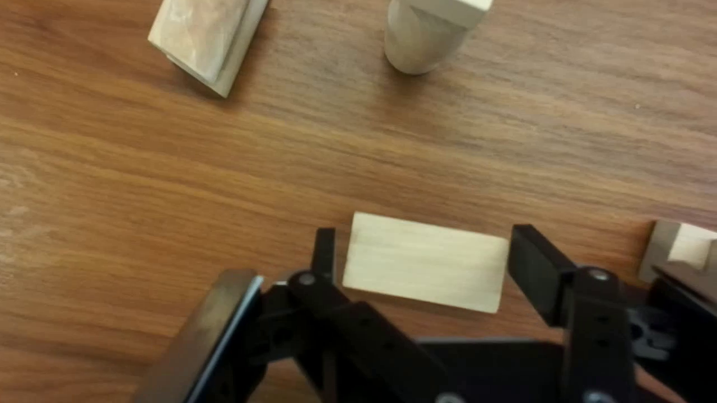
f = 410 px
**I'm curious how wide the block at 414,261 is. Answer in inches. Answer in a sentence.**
The real width of the block at 414,261 is roughly 1.2 in.

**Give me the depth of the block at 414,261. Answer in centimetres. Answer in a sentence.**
The block at 414,261 has a depth from the camera of 16.4 cm.

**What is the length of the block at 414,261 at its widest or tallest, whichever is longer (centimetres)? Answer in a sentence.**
Measured end to end, the block at 414,261 is approximately 6.2 cm.

